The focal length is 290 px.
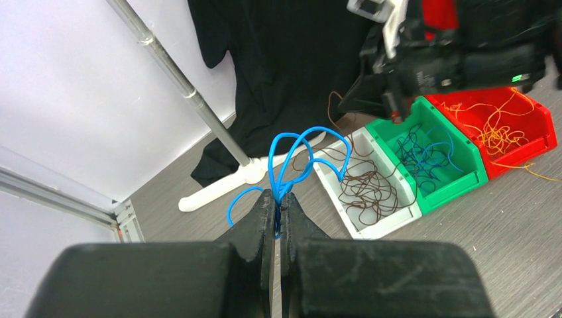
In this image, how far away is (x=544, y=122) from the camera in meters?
0.45

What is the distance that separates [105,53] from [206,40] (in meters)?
0.20

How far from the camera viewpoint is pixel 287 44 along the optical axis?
52.1cm

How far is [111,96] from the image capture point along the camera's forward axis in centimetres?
59.5

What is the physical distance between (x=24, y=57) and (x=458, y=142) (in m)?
0.75

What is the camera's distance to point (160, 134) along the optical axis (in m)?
0.71

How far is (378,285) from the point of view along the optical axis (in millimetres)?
31

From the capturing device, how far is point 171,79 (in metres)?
0.43

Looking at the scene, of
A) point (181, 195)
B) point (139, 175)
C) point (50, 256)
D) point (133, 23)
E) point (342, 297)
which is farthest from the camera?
point (139, 175)

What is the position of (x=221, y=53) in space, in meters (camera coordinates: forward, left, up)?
(0.630, 0.130, 0.237)

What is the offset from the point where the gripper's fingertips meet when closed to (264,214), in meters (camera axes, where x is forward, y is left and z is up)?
(-0.045, 0.003, -0.002)

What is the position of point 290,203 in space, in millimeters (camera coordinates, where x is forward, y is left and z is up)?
(118, -4, -18)

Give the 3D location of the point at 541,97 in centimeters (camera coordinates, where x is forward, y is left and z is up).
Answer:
(53.1, -48.9, 12.0)

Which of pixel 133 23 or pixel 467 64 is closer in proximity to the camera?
pixel 467 64

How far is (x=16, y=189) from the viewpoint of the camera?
570 mm

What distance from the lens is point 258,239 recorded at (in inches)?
3.21

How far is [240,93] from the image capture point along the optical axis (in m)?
0.70

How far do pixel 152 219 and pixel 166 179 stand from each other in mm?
108

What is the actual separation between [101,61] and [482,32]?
0.61m

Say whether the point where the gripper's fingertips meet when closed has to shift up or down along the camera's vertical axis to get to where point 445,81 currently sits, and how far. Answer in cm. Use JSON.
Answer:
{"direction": "up", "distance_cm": 9.5}

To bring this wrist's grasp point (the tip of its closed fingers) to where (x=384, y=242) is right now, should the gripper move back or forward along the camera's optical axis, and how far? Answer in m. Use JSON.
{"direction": "back", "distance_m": 0.115}

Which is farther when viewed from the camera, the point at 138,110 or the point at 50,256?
the point at 138,110

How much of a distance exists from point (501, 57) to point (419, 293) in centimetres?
28.6

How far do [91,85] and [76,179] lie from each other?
0.24 meters

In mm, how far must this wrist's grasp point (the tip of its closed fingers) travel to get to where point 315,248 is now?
115

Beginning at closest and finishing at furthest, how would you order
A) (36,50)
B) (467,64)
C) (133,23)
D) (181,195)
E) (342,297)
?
1. (342,297)
2. (467,64)
3. (133,23)
4. (36,50)
5. (181,195)

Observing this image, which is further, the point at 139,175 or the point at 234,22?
the point at 139,175
